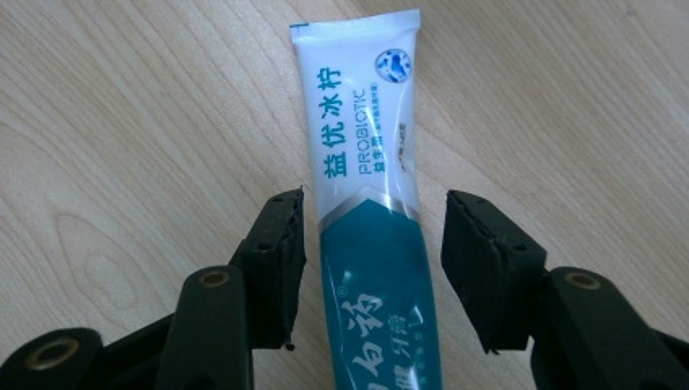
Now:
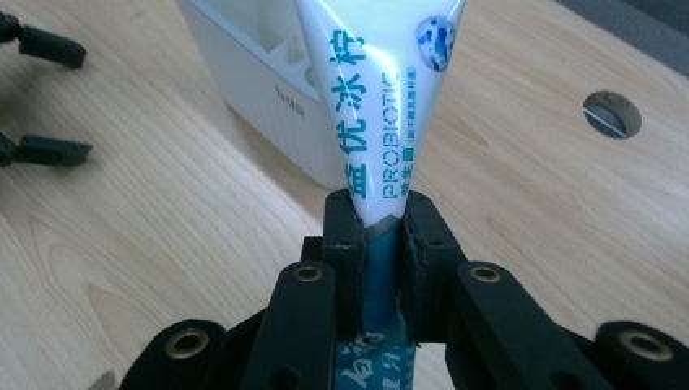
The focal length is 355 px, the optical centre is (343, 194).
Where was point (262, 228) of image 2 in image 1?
[271, 32]
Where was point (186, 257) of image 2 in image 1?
[130, 72]
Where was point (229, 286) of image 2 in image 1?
[207, 133]
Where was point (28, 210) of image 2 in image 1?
out of view
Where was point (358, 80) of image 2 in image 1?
moved
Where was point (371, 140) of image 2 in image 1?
moved
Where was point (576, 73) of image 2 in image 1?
out of view
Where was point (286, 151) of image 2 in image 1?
out of view
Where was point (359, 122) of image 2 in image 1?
moved
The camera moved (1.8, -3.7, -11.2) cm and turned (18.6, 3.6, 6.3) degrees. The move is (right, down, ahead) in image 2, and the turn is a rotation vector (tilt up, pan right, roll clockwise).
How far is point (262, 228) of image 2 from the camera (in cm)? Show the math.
Same point in image 1: (271, 32)
Lens distortion: small
Without the rotation = (271, 32) rotated by (-18.6, -3.6, -6.3) degrees = (244, 165)
Shift in y = 165 − 228 = -63 px
Pixels from centre = 165 − 194 = -29 px
Depth = (focal length × move down − pixels from centre × move ahead) ÷ shift = (355 × (-3.7) − (-29) × (-11.2)) ÷ (-63) = (-1313.5 − 324.8) ÷ (-63) = -1638.3 ÷ (-63) = 26.0 cm
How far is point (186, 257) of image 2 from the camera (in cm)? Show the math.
Same point in image 1: (130, 72)
Lens distortion: small
Without the rotation = (130, 72) rotated by (-18.6, -3.6, -6.3) degrees = (103, 214)
Shift in x = 103 − 186 = -83 px
Pixels from centre = 103 − 343 = -240 px
Depth = (focal length × move right − pixels from centre × move ahead) ÷ shift = (355 × 1.8 − (-240) × (-11.2)) ÷ (-83) = (639 − 2688) ÷ (-83) = -2049 ÷ (-83) = 24.7 cm
